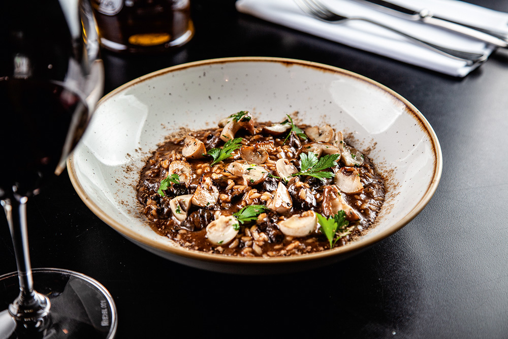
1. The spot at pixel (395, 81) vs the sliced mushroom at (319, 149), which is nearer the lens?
the sliced mushroom at (319, 149)
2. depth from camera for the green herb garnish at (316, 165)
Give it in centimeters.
44.6 centimeters
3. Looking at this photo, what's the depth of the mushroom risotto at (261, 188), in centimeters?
43.1 centimeters
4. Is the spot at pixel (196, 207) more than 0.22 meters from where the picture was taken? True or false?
true
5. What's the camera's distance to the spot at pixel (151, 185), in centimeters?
44.2 centimeters
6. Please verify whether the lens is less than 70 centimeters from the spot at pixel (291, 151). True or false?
true
